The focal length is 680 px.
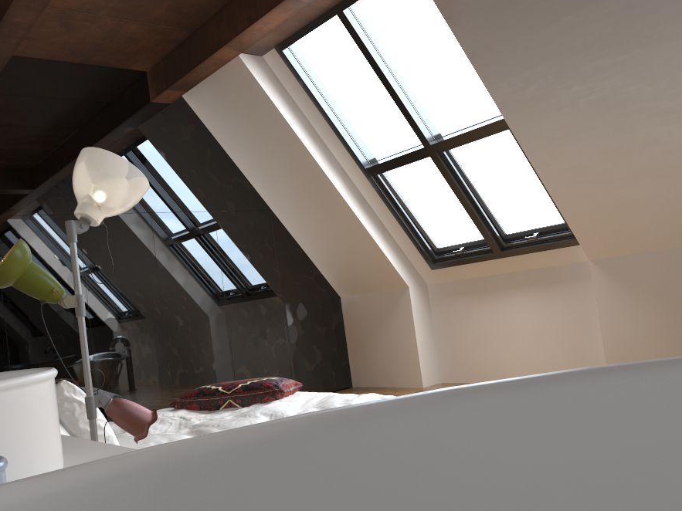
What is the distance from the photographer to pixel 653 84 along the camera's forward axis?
160 inches

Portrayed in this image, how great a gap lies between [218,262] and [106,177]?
14.5 ft

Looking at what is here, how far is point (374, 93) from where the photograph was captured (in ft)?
18.7

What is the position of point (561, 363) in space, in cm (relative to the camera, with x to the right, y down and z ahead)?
(188, 92, 581)

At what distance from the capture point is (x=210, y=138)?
6878mm

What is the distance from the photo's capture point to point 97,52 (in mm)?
5955

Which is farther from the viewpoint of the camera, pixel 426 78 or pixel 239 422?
pixel 426 78

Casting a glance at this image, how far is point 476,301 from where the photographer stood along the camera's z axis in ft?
21.2

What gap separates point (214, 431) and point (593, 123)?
10.0ft

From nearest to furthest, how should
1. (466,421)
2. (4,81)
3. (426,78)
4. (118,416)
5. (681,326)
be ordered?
(466,421)
(118,416)
(681,326)
(426,78)
(4,81)

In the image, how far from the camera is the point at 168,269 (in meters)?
6.40

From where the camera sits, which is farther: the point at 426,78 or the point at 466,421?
the point at 426,78

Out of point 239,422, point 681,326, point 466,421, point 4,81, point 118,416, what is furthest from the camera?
point 4,81

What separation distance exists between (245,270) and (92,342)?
167 centimetres

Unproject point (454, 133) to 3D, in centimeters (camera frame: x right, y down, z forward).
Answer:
(91, -97, 549)

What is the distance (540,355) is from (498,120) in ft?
7.04

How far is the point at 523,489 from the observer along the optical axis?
0.21 metres

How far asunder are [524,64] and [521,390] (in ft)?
15.0

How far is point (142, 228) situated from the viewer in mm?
6297

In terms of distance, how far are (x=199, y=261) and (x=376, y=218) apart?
176 cm

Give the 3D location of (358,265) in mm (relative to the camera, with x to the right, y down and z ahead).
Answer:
(183, 99, 7017)

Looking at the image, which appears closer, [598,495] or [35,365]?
[598,495]

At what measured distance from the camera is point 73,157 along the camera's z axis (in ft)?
19.7
